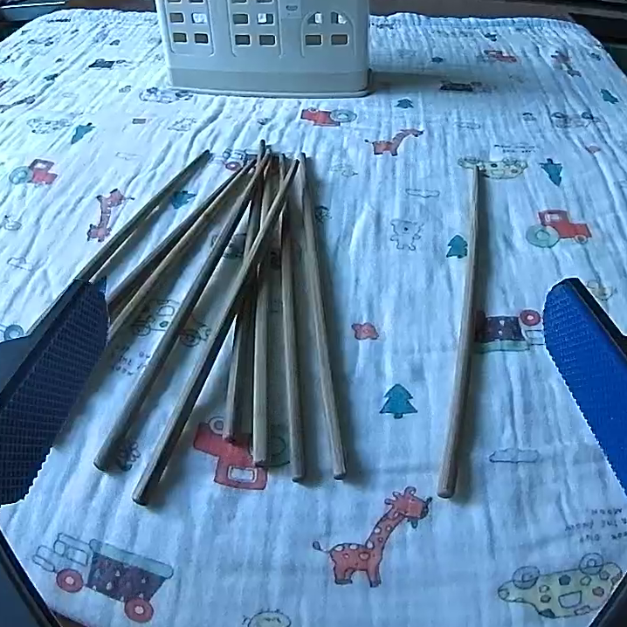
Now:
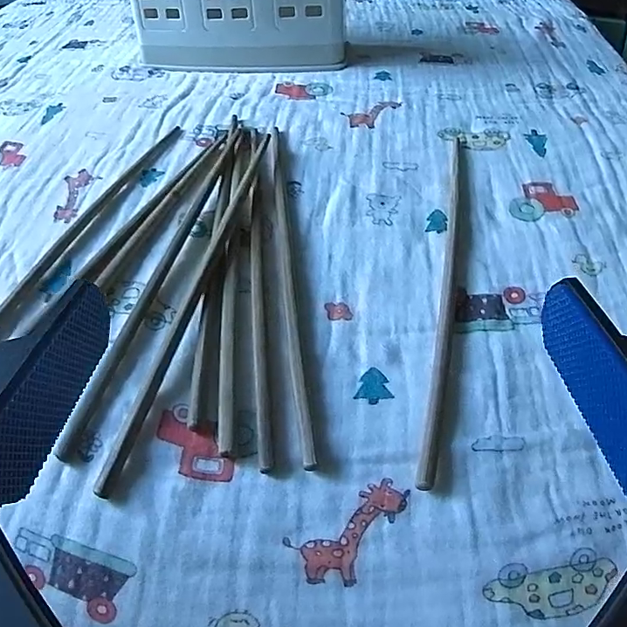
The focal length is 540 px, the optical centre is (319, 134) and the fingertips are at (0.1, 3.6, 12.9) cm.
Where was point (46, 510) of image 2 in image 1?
[85, 516]
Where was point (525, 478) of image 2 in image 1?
[538, 488]
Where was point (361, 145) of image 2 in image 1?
[385, 172]
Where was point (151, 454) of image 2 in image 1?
[188, 464]
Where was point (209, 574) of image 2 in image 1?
[243, 576]
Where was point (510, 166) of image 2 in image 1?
[527, 194]
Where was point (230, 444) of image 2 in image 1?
[264, 454]
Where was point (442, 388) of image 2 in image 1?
[462, 404]
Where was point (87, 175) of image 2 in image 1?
[119, 195]
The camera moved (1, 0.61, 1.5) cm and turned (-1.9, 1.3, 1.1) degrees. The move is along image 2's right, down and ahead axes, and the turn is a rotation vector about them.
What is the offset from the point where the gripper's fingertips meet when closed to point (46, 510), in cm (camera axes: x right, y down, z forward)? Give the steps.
Same point in image 1: (85, 516)
Lens distortion: too large to triangulate
Depth by eye ~ 15.3 cm
Right of the camera ~ -10.7 cm
Down from the camera ~ 14.8 cm
From the fingertips = (right, down, depth) - fingertips = (-10.7, 14.8, 15.3) - (0.1, 3.6, 12.9) = (-10.8, 11.2, 2.4) cm
Between the fingers? no
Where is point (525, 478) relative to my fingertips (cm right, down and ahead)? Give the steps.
Same point in image 1: (538, 488)
Lens distortion: too large to triangulate
Depth by eye ~ 16.7 cm
Right of the camera ~ 8.0 cm
Down from the camera ~ 13.3 cm
From the fingertips = (right, down, depth) - fingertips = (8.0, 13.3, 16.7) - (0.1, 3.6, 12.9) = (7.9, 9.7, 3.8) cm
Between the fingers? no
